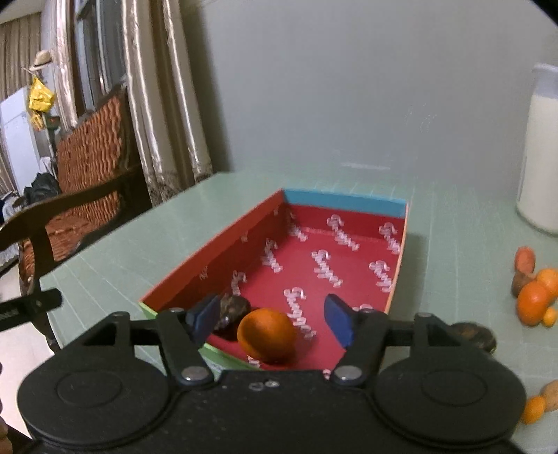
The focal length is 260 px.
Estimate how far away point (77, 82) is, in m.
1.235
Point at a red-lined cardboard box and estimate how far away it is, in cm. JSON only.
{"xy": [344, 203], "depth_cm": 30.6}
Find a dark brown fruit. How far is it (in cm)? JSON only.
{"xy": [234, 307], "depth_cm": 20.3}
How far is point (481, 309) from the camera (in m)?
0.179
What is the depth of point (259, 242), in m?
0.311
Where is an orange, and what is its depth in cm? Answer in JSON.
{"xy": [267, 335], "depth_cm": 16.2}
